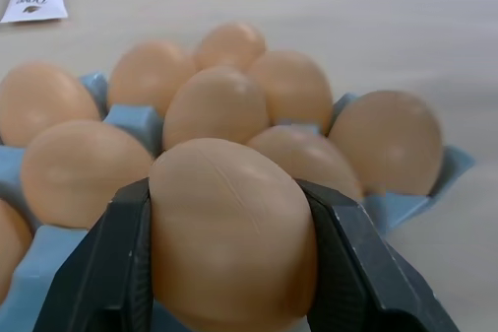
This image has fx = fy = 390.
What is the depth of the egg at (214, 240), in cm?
8.0
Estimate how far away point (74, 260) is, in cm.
6.9
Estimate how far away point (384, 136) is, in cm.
14.0
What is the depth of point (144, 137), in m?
0.158
